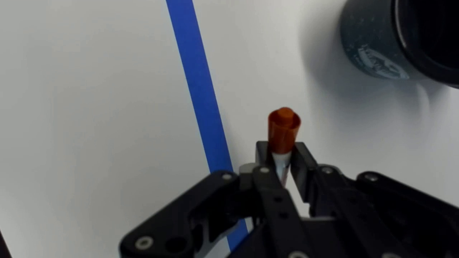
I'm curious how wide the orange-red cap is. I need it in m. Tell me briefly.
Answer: Best guess: 0.016 meters.
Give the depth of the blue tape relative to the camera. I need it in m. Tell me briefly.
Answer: The depth is 0.239 meters.
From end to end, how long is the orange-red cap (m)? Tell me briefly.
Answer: Around 0.028 meters long.
